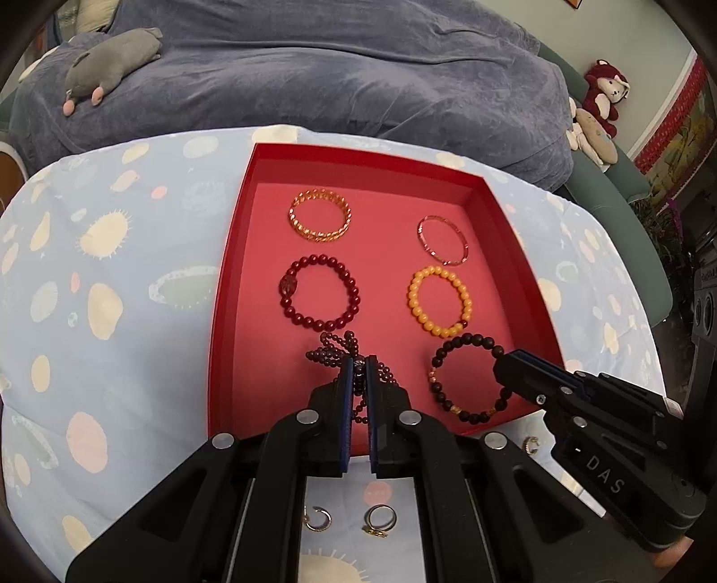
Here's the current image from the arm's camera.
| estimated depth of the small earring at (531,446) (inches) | 7 |
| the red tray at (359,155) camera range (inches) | 9 |
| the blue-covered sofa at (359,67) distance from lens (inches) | 25 |
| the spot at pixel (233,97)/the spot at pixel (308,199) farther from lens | spot at pixel (233,97) |
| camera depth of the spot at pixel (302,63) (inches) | 23 |
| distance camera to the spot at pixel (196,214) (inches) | 8 |
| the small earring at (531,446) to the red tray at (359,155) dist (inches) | 12 |
